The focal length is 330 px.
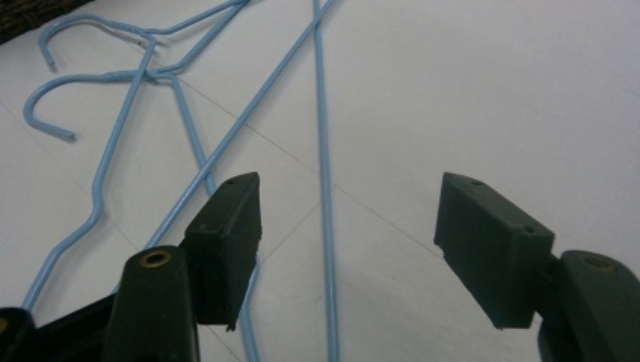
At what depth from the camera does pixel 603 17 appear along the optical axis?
0.838 ft

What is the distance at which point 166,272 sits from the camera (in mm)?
62

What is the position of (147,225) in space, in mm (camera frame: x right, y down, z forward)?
(-89, 23, 170)

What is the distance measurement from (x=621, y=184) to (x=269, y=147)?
0.635 feet

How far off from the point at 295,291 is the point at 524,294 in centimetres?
10.0

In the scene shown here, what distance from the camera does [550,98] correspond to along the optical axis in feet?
0.69

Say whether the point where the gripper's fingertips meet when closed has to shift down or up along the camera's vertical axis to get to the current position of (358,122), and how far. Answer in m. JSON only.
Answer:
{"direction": "up", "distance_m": 0.042}

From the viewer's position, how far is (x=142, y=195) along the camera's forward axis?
18.0 cm

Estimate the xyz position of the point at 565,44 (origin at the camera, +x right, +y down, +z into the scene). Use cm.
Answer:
(18.1, -10.0, 24.0)

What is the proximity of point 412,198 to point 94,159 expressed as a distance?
0.611 ft

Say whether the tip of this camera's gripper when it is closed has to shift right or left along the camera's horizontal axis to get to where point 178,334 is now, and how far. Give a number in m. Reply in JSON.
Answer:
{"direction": "left", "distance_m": 0.030}

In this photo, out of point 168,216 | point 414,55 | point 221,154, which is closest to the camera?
point 168,216

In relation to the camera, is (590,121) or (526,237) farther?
(590,121)

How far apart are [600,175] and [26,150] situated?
33.4 cm

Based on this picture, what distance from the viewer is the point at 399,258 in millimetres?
156

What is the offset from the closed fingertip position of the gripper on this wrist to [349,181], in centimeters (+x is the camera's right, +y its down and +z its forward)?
(0.8, -0.6, 6.8)

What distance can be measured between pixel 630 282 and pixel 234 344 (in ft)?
0.43

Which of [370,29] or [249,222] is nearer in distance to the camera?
[249,222]

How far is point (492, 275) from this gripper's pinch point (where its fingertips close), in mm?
51

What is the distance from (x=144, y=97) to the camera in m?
0.22

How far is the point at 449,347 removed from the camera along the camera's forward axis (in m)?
0.14

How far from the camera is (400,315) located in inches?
5.60

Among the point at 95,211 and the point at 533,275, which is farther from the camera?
the point at 95,211

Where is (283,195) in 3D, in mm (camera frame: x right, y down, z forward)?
(-19, 8, 177)

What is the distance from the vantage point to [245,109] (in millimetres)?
210

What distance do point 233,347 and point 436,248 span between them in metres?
0.10

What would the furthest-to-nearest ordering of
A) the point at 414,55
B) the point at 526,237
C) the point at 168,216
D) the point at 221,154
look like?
the point at 414,55, the point at 221,154, the point at 168,216, the point at 526,237
